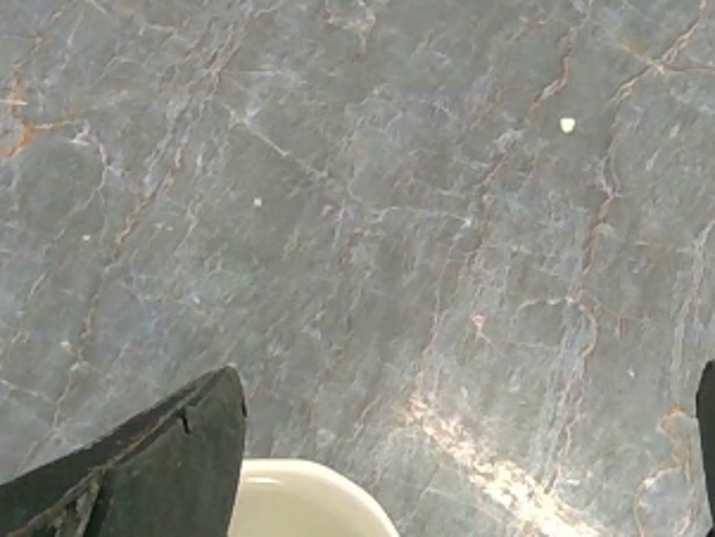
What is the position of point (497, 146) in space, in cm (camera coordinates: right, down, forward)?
(5.9, -5.1, 38.7)

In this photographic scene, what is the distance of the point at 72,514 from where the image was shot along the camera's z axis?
9.5 centimetres

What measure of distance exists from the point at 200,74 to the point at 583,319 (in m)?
0.181

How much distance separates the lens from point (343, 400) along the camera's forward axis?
0.348m

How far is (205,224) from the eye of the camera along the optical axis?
36.0 cm

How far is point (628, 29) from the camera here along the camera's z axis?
413 mm

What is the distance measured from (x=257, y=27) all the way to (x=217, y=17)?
16 millimetres

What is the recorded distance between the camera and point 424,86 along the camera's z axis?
15.35 inches

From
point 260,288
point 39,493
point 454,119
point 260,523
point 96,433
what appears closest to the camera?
point 39,493

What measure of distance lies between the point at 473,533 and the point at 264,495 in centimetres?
13.0

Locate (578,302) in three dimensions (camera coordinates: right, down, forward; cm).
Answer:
(9.0, 1.4, 37.2)

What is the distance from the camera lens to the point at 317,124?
378 mm

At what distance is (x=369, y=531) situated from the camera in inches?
9.07

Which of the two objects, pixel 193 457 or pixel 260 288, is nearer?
pixel 193 457

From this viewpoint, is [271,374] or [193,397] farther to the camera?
[271,374]

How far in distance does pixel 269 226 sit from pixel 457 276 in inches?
2.96

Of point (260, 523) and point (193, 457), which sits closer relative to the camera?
point (193, 457)

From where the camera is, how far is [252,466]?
228 millimetres

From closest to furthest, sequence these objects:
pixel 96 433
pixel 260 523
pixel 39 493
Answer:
pixel 39 493 → pixel 260 523 → pixel 96 433

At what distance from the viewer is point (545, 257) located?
37.6cm

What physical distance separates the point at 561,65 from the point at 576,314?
11.3cm

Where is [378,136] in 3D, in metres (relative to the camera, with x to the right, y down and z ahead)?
(0.009, -0.053, 0.380)

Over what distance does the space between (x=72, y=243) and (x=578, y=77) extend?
0.219m
